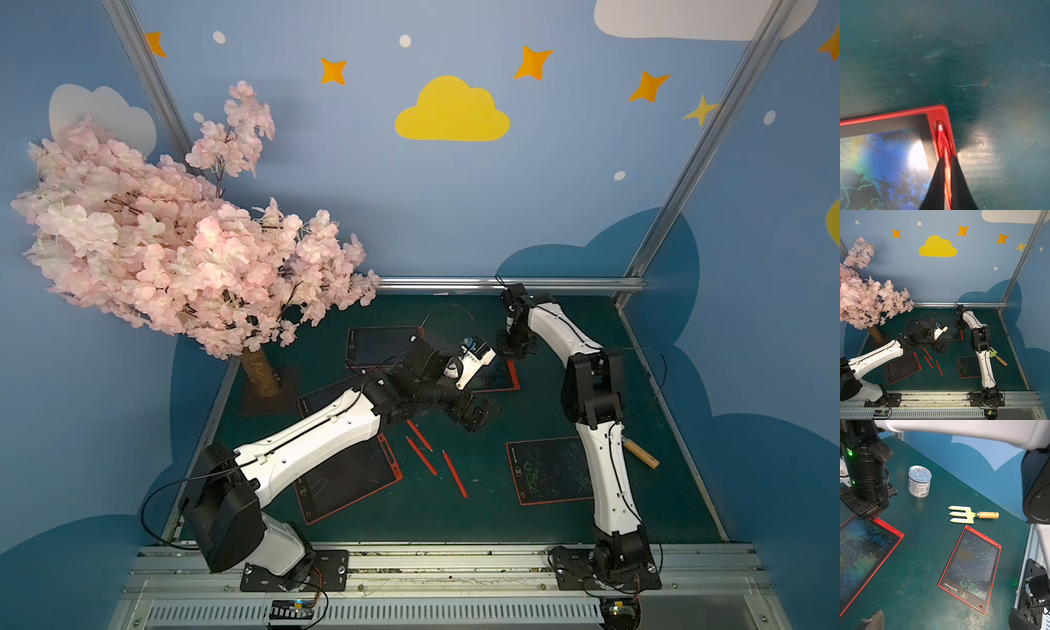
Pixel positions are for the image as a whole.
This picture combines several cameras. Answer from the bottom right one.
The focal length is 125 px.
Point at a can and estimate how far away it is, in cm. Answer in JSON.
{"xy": [919, 481], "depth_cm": 38.5}
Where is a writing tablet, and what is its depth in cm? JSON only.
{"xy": [843, 560], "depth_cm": 28.6}
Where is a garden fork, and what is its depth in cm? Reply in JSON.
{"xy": [963, 515], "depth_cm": 44.7}
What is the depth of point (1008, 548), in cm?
44.3
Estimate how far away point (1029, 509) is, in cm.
13.4
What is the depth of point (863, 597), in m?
0.267
